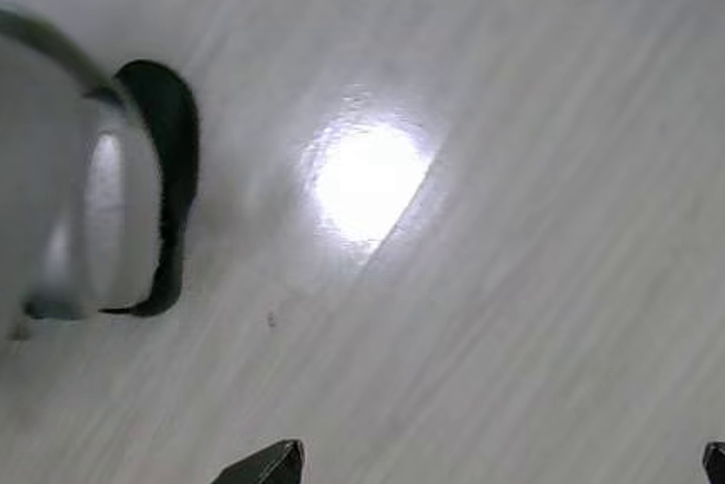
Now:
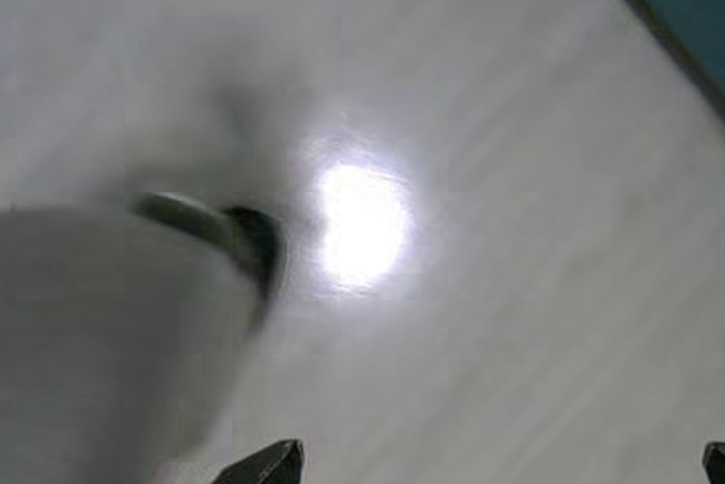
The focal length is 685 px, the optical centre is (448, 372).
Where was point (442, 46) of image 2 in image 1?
out of view
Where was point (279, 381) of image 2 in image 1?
[419, 304]
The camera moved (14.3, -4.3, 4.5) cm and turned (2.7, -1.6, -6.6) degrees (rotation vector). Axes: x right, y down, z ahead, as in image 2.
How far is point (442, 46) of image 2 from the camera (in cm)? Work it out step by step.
In image 1: out of view, so can't triangulate
Depth: about 54.8 cm
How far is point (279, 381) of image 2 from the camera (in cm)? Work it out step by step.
In image 1: (419, 304)
Lens distortion: small
Corrected for the turn = (419, 304) rotated by (-2.7, 1.6, 6.6) degrees = (444, 335)
Parallax in x = 444 - 279 = 165 px
Pixels from centre = 444 - 448 = -4 px
Depth = (focal length * move right - pixels from centre * move ahead) / parallax = (685 * 14.3 - (-4) * 4.5) / 165 = (9795.5 - (-18)) / 165 = 9813.5 / 165 = 59.5 cm
